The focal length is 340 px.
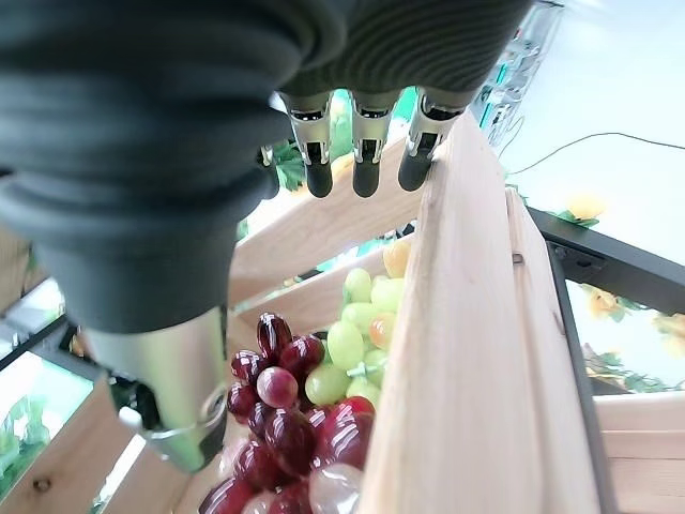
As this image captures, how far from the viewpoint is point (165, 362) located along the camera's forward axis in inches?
3.17

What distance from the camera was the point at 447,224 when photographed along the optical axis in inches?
4.47

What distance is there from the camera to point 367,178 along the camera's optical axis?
171 mm

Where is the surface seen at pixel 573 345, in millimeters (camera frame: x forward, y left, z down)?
(187, -136, 40)

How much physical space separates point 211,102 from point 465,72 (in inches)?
2.52

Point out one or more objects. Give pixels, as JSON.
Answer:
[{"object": "red grapes", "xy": [290, 423]}]

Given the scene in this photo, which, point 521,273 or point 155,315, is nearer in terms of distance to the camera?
point 155,315

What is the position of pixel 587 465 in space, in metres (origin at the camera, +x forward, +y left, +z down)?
(0.132, -0.102, 0.075)

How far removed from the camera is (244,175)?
0.210ft

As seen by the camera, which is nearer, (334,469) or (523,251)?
(334,469)

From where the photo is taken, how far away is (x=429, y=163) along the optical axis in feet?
0.477

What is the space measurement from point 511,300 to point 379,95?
0.090 m

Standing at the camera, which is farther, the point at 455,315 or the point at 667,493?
the point at 667,493

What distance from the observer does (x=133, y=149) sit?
1.91 inches

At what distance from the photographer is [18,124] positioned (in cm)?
4.6

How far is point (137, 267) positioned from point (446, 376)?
0.229 feet

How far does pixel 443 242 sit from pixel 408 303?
1.06 inches

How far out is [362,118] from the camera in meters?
0.139
